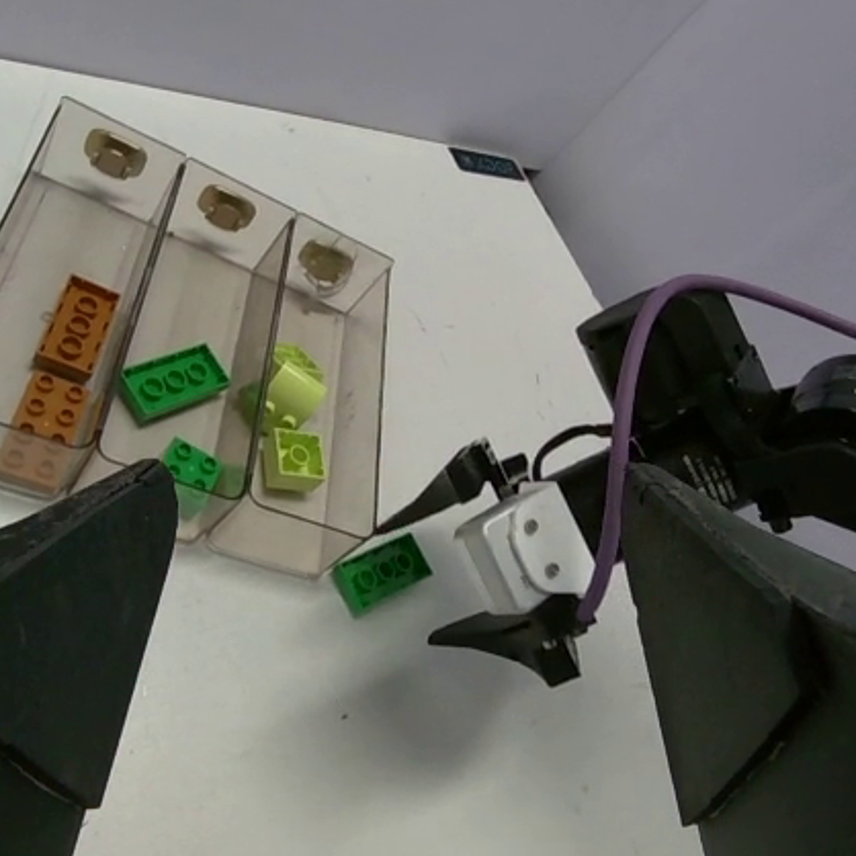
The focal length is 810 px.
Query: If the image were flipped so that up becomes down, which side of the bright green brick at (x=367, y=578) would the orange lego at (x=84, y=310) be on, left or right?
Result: left
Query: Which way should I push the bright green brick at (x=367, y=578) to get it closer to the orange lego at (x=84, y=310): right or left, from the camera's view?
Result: left
